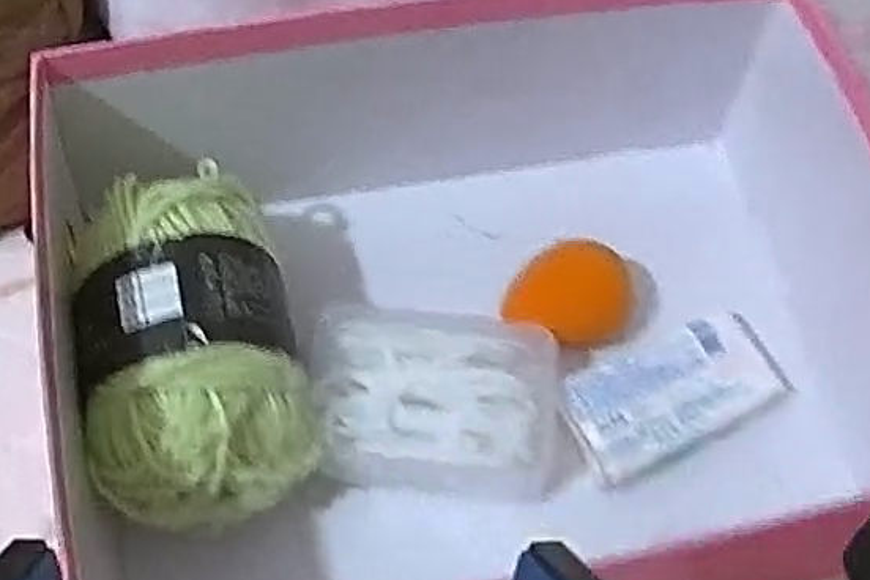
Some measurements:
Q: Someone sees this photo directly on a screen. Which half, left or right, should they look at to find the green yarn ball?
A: Left
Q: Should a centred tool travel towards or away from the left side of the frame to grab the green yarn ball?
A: Towards
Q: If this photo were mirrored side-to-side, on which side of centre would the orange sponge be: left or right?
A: Left
